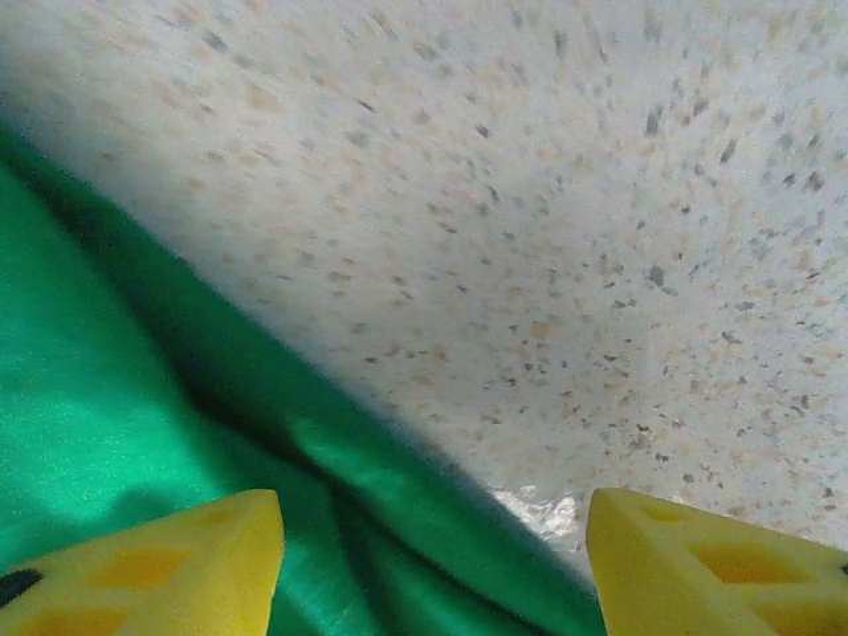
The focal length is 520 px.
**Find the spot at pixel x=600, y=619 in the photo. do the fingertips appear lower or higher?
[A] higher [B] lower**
A

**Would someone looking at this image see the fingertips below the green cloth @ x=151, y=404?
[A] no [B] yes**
B

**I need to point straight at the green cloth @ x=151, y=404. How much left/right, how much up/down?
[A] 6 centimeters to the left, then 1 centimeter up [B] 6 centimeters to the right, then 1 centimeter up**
A

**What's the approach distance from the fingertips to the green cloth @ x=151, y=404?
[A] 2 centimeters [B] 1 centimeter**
A

